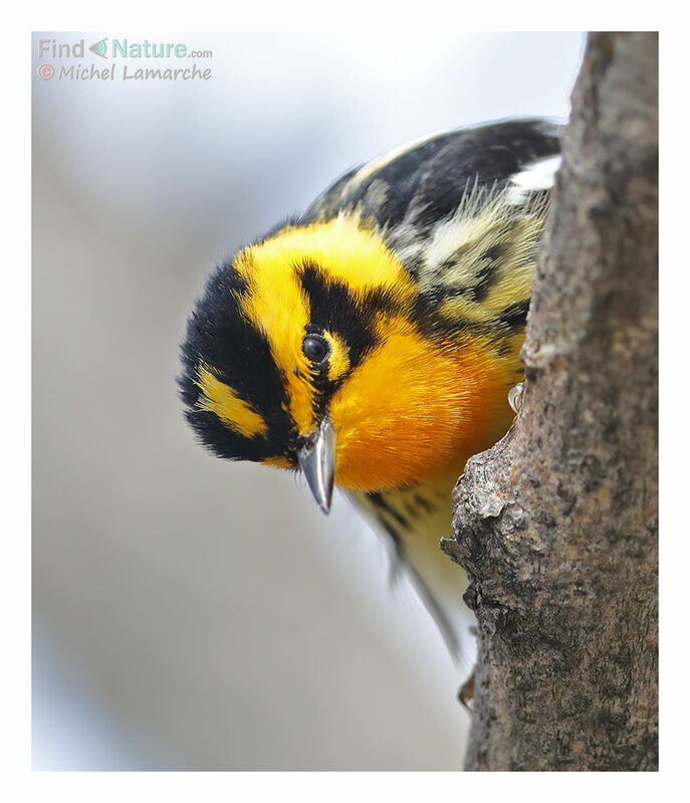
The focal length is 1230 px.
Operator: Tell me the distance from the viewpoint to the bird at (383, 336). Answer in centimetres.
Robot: About 13.2 cm.
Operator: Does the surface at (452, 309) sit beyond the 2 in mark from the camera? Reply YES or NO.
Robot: YES.
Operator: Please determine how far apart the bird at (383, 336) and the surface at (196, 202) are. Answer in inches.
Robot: About 2.5 in.
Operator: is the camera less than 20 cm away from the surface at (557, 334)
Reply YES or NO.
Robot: YES.
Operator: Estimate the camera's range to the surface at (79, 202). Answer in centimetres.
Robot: About 17.3 cm.
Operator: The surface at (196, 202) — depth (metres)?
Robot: About 0.184 m.
